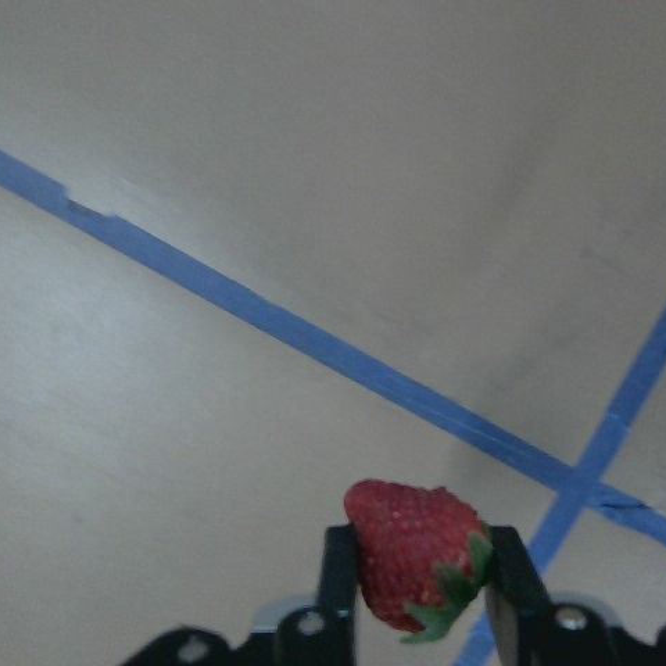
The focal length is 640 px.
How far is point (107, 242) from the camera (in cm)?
20.7
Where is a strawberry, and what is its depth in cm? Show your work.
Location: (423, 541)
Opposite edges: (409, 485), (440, 637)
Size in pixels = √((440 − 409)² + (637 − 485)²) = 155 px
Actual size ≈ 3.3 cm
Depth = focal length × actual size / size in pixels = 640 × 3.3 / 155 = 13.6 cm
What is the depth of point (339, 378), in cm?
21.2
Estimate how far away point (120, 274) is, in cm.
20.8
